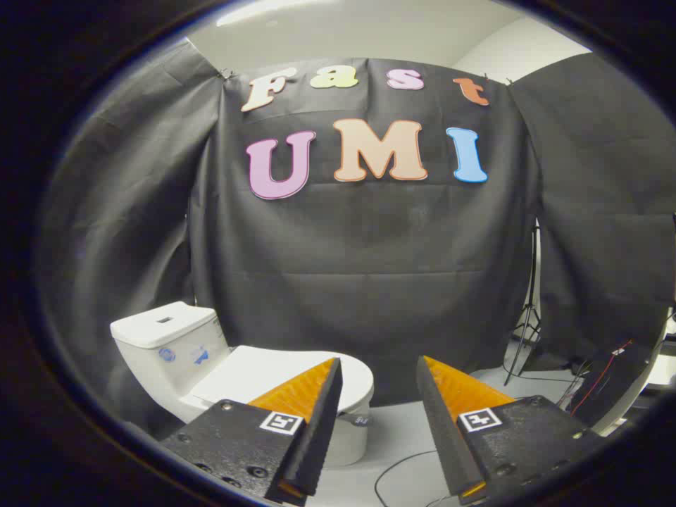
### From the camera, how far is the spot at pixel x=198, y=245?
79.3 cm.

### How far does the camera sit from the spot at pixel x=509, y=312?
78.3 cm.

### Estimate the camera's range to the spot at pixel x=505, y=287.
77.0 cm.

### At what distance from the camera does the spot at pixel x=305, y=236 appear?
76.3 cm.

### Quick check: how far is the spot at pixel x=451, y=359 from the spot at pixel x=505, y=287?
43.5 cm.

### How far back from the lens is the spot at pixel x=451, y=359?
77.4 cm.

